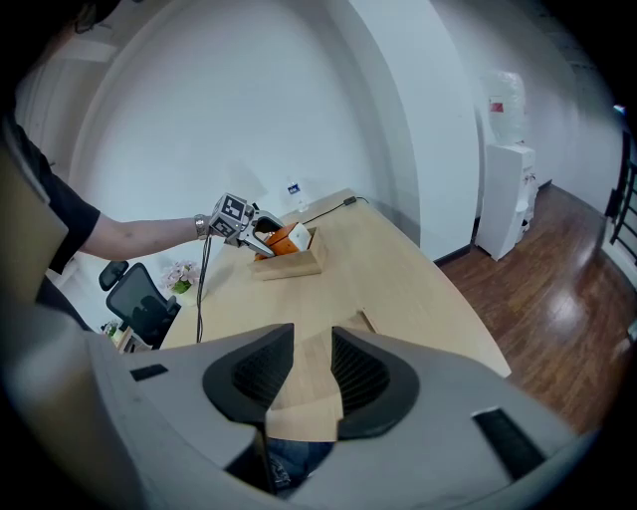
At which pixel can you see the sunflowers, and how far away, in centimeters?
Not in this picture
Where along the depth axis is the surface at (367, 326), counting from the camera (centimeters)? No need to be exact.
About 25 cm
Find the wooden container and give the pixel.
(291, 264)
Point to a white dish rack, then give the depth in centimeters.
Not found
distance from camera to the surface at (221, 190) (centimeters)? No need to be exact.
About 82 cm
